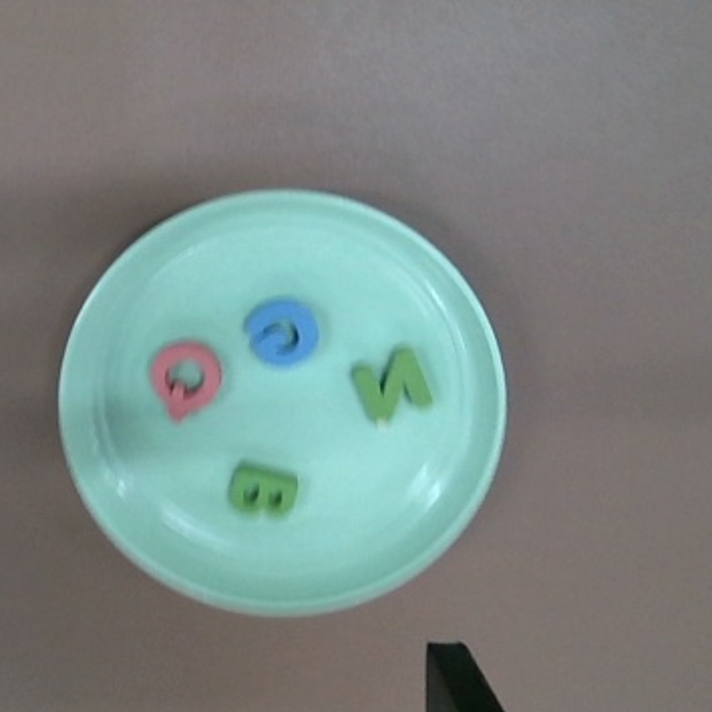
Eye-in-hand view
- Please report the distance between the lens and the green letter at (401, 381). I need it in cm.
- It's 35.6 cm away.
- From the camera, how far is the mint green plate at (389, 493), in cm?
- It's 37.4 cm away.
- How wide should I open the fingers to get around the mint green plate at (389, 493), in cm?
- I'd say 19.7 cm.
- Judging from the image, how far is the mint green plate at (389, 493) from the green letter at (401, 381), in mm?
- Approximately 57 mm.
